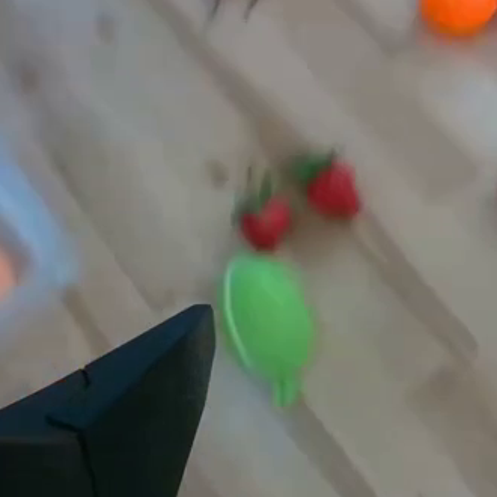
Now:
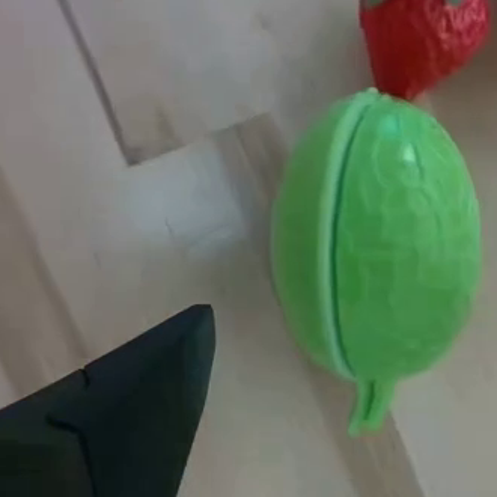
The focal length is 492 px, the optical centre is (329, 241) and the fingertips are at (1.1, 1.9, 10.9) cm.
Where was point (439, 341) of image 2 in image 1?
[300, 355]
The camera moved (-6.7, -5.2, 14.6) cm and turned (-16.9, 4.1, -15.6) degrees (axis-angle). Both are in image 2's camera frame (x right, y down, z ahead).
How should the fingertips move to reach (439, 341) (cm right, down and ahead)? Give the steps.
Same point in image 1: (300, 355)
Lens distortion: small
Without the rotation = (300, 355) rotated by (16.9, -4.1, 15.6) degrees = (256, 193)
Disparity in x = 256 - 439 = -183 px
Pixels from centre = 256 - 329 = -73 px
Depth = (focal length * move right - pixels from centre * move ahead) / disparity = (492 * (-6.7) - (-73) * 14.6) / (-183) = (-3296.4 - (-1065.8)) / (-183) = -2230.6 / (-183) = 12.2 cm
Right of the camera = (x - centre x) * depth / focal length = (439 - 329) * 12.2 / 492 = 2.7 cm
Down from the camera = (y - centre y) * depth / focal length = (341 - 241) * 12.2 / 492 = 2.5 cm
Offset = (right, down, depth) - fingertips = (2.7, 2.5, 12.2) - (1.1, 1.9, 10.9) = (1.6, 0.6, 1.3) cm
Would the fingertips close on that exact spot? maybe
